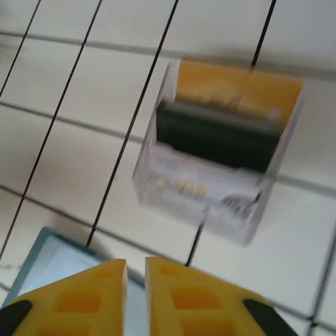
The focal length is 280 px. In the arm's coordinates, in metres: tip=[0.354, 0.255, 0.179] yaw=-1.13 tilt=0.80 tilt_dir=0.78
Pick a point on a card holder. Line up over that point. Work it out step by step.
Card holder: pixel (215, 140)
Going straight down, the gripper lands at: (197, 258)
Error right in the picture ≈ 0.027 m
Error up in the picture ≈ 0.087 m
Picture right, in the arm's axes = (cos(yaw), sin(yaw)) = (cos(-1.13), sin(-1.13)) = (0.427, -0.904)
Picture up, in the arm's axes = (-sin(yaw), cos(yaw)) = (0.904, 0.427)
Move = error right * picture right + error up * picture up = 0.027 * (0.427, -0.904) + 0.087 * (0.904, 0.427) = (0.090, 0.013) m
Target = tip + move = (0.354, 0.255) + (0.090, 0.013) = (0.444, 0.268) m
Distance to move = sqrt(0.090^2 + 0.013^2) = 0.091 m
Lined up to begin with (within 0.02 m)? 0.091 >= 0.02, so no
